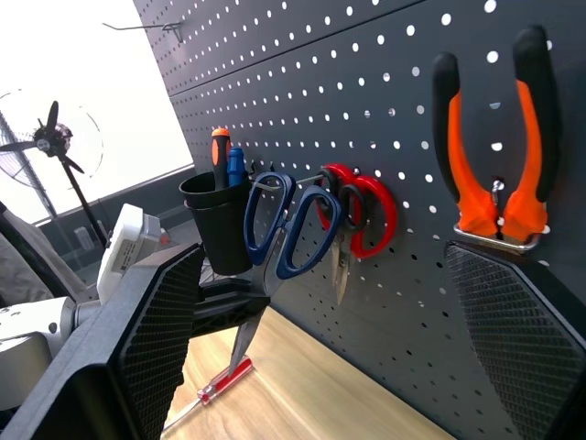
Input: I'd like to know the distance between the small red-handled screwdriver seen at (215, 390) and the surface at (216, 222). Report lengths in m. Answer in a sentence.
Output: The estimated distance from the surface at (216, 222) to the small red-handled screwdriver seen at (215, 390) is 0.246 meters.
